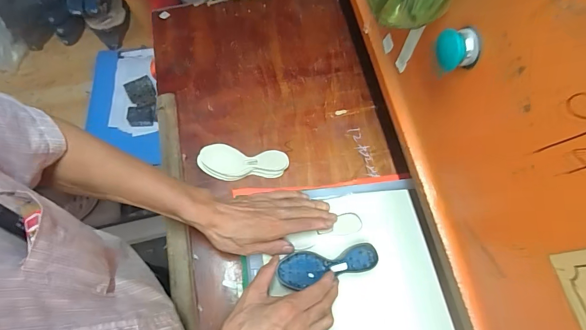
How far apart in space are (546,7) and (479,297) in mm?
292

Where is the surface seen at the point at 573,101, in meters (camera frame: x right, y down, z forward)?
(0.191, -0.043, 0.236)

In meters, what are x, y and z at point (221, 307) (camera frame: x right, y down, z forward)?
(-0.105, 0.208, 0.507)

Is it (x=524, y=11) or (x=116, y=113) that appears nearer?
(x=524, y=11)

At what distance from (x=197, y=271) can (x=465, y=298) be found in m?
0.359

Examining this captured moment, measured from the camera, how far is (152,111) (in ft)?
2.654

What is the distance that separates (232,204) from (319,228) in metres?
0.123

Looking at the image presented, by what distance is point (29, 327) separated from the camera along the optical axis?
8.78 inches

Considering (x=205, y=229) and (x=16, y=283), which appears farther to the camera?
(x=205, y=229)

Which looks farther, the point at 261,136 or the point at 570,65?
the point at 261,136

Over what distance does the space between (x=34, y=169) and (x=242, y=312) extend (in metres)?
0.267

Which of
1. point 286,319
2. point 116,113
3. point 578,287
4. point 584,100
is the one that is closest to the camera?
point 584,100

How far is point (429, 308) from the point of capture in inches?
22.47

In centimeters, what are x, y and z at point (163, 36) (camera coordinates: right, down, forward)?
(-25.7, -25.4, 68.4)

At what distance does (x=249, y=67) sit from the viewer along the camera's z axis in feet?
2.143

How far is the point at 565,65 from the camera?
237 mm

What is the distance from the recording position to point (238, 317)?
0.394 m

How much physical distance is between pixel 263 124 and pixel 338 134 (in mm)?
134

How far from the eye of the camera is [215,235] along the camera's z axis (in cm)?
45.3

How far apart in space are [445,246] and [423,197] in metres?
0.065

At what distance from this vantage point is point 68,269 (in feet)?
0.933

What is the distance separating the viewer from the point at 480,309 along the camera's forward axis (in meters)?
0.383

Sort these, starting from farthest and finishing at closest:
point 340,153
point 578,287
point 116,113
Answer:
point 116,113 > point 340,153 > point 578,287
